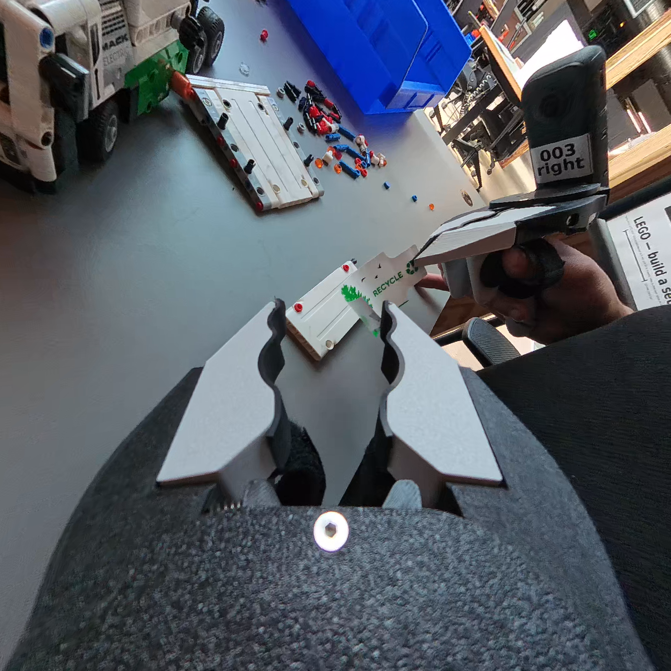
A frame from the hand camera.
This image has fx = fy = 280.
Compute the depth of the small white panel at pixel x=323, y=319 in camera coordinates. 0.197 meters.
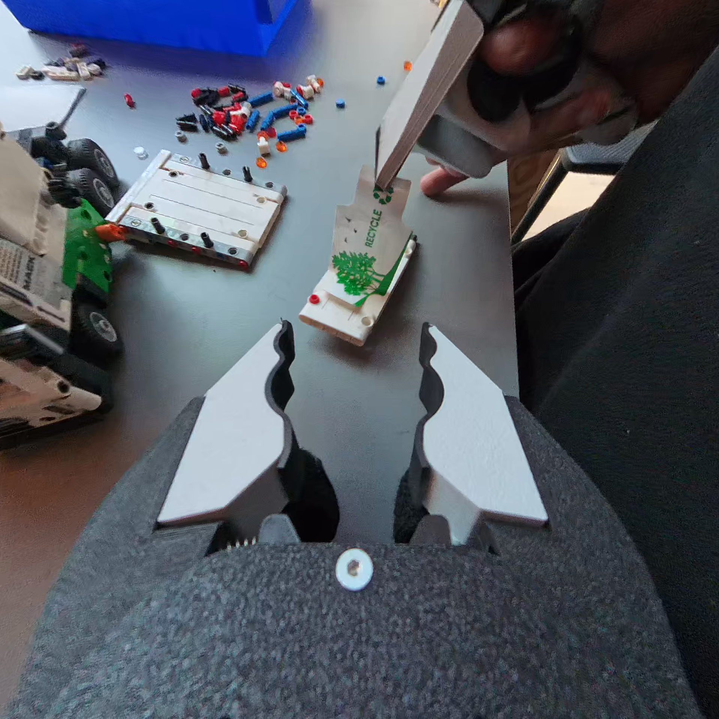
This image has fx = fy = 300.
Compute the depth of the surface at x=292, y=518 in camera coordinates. 0.142 meters.
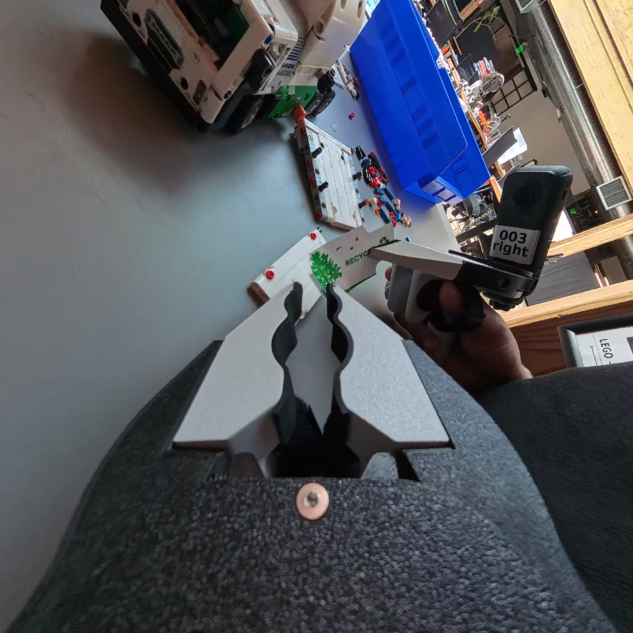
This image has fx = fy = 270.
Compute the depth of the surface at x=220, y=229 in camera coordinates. 0.162 meters.
